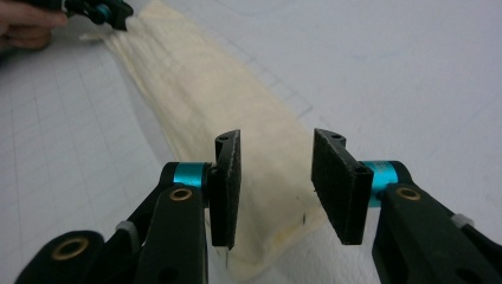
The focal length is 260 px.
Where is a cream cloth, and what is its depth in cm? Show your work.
Position in the image: (207, 98)
Endpoints: (174, 154), (277, 99)
Span in pixels = √((277 - 174)² + (154 - 99)²) = 117 px
Real span ≈ 8.8 cm
Distance from the camera = focal length × real span / span in pixels = 260 × 8.8 / 117 = 19.6 cm
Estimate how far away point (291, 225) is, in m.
0.140
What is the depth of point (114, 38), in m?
0.293
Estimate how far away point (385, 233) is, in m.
0.068
